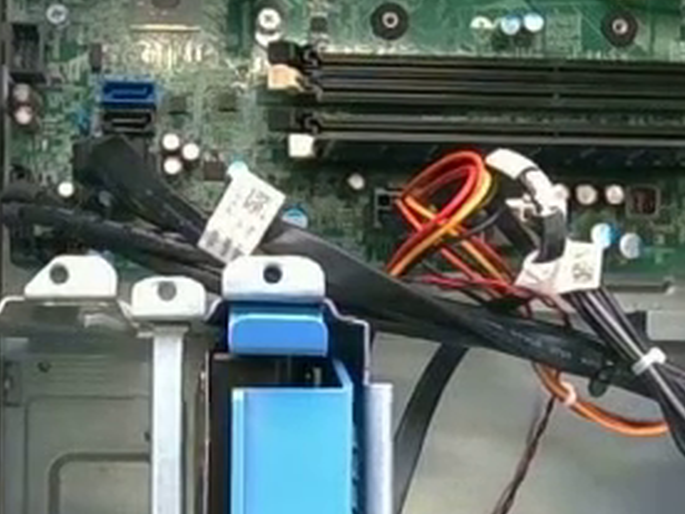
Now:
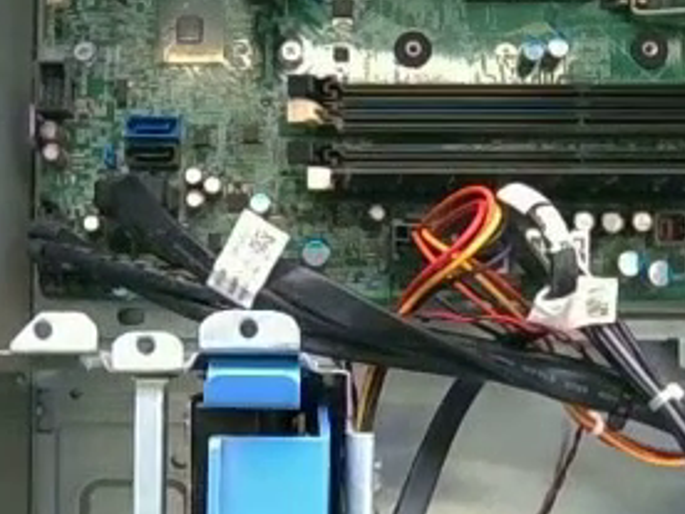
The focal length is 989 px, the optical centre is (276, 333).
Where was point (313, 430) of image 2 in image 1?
[333, 382]
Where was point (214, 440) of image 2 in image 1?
[236, 392]
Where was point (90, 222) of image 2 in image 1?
[64, 188]
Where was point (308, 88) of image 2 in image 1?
[289, 55]
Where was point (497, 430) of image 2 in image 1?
[470, 403]
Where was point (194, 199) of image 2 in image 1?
[172, 166]
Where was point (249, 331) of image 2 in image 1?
[273, 276]
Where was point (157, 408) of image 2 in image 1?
[176, 357]
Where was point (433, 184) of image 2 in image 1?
[413, 154]
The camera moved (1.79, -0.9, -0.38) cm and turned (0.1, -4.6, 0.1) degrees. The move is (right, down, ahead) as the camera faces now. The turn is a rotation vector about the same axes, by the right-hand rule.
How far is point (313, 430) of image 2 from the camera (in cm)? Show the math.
Match in image 1: (333, 382)
Lens distortion: small
With the camera's turn undone = (333, 382) rotated by (-0.1, 4.6, -0.1) degrees = (413, 384)
Disparity in x = 413 - 313 = 100 px
Pixels from centre = 413 - 276 = 137 px
Depth = (focal length * move right - pixels from centre * move ahead) / disparity = (989 * 1.79 - 137 * (-0.38)) / 100 = (1770.31 - (-52.06)) / 100 = 1822.37 / 100 = 18.2 cm
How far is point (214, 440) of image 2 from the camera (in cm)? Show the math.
Match in image 1: (236, 392)
Lens distortion: small
With the camera's turn undone = (236, 392) rotated by (-0.1, 4.6, -0.1) degrees = (316, 394)
Disparity in x = 316 - 214 = 102 px
Pixels from centre = 316 - 276 = 40 px
Depth = (focal length * move right - pixels from centre * move ahead) / disparity = (989 * 1.79 - 40 * (-0.38)) / 102 = (1770.31 - (-15.2)) / 102 = 1785.51 / 102 = 17.5 cm
